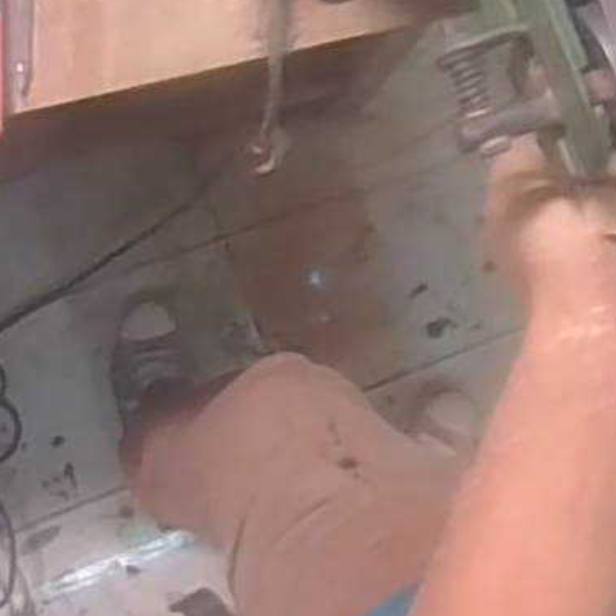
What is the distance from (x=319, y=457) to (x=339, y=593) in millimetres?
80

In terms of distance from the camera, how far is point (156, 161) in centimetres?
124.2

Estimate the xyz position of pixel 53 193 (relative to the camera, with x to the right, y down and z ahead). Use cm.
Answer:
(-30.6, -13.7, 121.7)

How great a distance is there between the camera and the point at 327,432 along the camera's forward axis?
2.187 feet

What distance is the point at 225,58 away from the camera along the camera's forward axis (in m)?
0.577

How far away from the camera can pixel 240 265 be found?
4.230 feet

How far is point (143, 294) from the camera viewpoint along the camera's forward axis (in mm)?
1263

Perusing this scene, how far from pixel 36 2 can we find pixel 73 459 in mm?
810

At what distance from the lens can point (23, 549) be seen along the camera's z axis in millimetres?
1247

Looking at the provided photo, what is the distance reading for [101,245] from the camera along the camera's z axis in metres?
1.249

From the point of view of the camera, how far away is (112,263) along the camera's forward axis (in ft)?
4.100

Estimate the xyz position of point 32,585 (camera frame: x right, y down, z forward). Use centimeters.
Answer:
(-33.0, 32.7, 125.3)

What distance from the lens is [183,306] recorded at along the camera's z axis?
1.278m

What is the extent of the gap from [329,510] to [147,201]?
72.7 cm

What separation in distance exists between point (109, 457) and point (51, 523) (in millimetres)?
102

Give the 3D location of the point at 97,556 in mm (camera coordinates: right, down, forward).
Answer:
(-257, 297, 1282)
